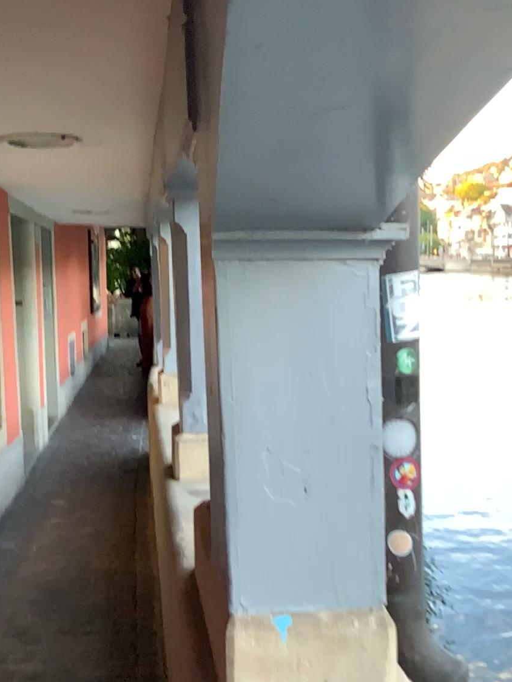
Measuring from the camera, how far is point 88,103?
11.8 feet

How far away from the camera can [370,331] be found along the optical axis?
1744mm

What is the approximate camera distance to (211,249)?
66.2 inches

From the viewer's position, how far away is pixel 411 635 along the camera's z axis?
2071mm

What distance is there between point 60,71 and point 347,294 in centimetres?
172

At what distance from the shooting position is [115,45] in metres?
2.69

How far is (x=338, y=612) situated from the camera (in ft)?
5.79

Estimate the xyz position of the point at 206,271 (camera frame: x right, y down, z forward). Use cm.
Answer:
(-9, -12, 170)

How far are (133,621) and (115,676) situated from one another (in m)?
0.51

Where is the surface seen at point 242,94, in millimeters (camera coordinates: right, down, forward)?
(-13, -248, 973)

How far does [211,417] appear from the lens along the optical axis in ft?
5.68

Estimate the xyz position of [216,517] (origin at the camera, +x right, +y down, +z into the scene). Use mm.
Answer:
(-74, 327, 1780)

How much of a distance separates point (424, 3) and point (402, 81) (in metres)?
0.17

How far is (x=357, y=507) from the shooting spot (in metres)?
1.77

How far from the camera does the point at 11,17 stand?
2.34 metres
